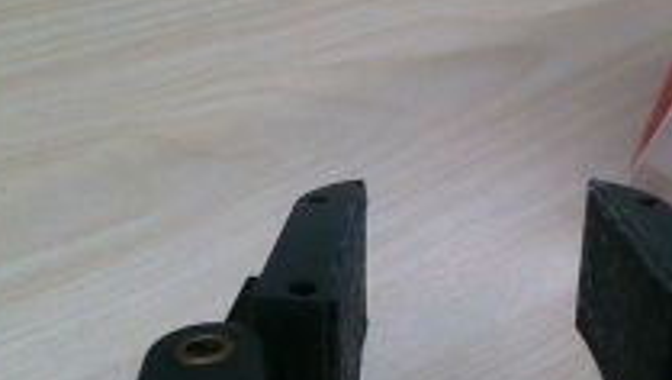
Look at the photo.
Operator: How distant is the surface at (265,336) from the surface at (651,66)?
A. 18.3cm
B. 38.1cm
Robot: A. 18.3cm
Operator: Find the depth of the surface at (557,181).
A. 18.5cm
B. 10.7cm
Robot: A. 18.5cm
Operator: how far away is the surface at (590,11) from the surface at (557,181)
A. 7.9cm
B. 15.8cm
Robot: A. 7.9cm
